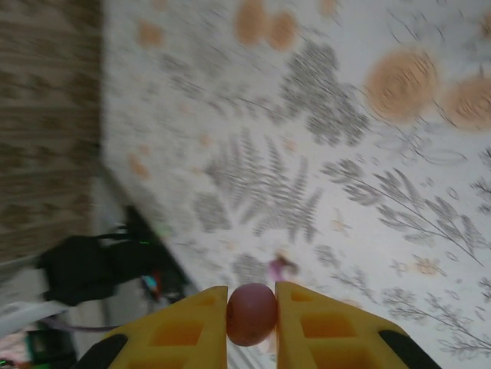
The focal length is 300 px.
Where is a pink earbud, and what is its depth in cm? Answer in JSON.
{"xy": [251, 315], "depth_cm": 8.0}
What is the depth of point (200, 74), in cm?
32.4
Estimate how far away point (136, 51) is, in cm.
43.1
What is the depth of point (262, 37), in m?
0.252
